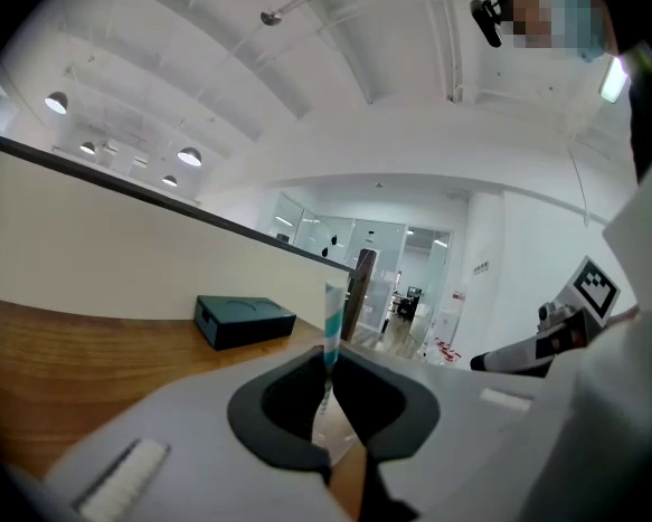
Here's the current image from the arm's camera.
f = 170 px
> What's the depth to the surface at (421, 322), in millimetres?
3268 millimetres
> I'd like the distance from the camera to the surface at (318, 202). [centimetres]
462.6 centimetres
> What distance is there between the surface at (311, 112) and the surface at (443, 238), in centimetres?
376.1 centimetres
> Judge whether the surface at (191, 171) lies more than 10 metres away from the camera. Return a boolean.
false
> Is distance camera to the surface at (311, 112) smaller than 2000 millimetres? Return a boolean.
false
